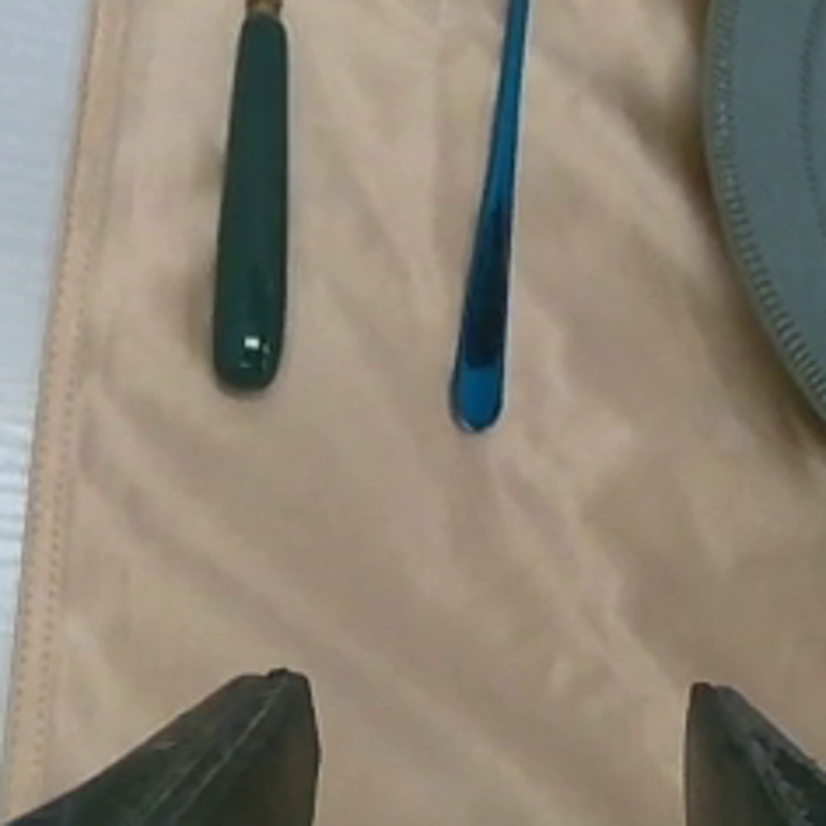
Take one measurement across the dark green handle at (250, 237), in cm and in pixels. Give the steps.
Real size ≈ 8.3 cm
Opposite edges: (250, 15), (250, 390)
Size in pixels = 390 - 15 = 375 px
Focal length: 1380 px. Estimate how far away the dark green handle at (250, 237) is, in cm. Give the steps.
Depth = focal length · real size / size in pixels = 1380 · 8.3 / 375 = 30.5 cm
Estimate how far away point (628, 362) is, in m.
0.319
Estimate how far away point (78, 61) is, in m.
0.288
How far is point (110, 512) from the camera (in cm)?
28.0
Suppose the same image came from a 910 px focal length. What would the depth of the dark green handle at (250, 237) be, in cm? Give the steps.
Depth = focal length · real size / size in pixels = 910 · 8.3 / 375 = 20.1 cm
